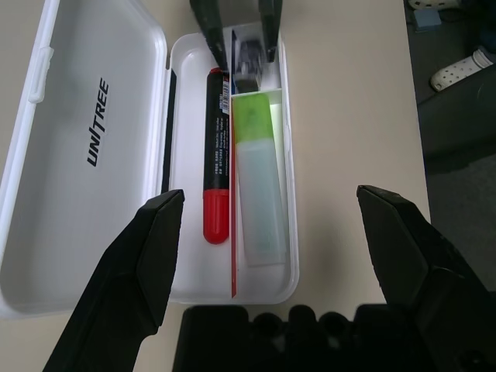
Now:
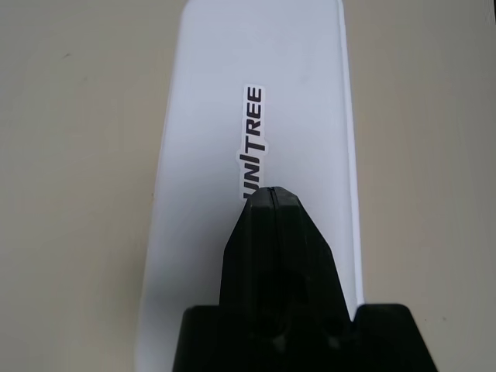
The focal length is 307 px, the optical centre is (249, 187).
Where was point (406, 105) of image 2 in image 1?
[338, 91]
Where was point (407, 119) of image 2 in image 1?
[339, 101]
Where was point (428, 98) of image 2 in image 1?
[354, 83]
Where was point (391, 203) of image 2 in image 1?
[330, 164]
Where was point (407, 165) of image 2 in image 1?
[340, 135]
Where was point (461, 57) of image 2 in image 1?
[377, 48]
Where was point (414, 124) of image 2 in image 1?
[344, 104]
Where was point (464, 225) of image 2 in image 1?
[384, 171]
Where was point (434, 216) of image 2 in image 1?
[362, 169]
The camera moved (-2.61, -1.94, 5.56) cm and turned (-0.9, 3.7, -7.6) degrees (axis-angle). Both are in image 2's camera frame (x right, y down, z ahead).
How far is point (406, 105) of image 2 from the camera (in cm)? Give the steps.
Same point in image 1: (338, 91)
Lens distortion: small
Without the rotation = (338, 91) rotated by (0.9, -3.7, 7.6) degrees = (329, 99)
Parallax in x = 329 - 406 = -77 px
Pixels from centre = 329 - 249 = 80 px
Depth = (focal length * move right - pixels from centre * move ahead) / parallax = (307 * (-2.61) - 80 * 5.56) / (-77) = (-801.27 - 444.8) / (-77) = -1246.07 / (-77) = 16.2 cm
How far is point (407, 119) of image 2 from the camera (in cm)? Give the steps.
Same point in image 1: (339, 101)
Lens distortion: small
Without the rotation = (339, 101) rotated by (0.9, -3.7, 7.6) degrees = (329, 109)
Parallax in x = 329 - 407 = -78 px
Pixels from centre = 329 - 249 = 80 px
Depth = (focal length * move right - pixels from centre * move ahead) / parallax = (307 * (-2.61) - 80 * 5.56) / (-78) = (-801.27 - 444.8) / (-78) = -1246.07 / (-78) = 16.0 cm
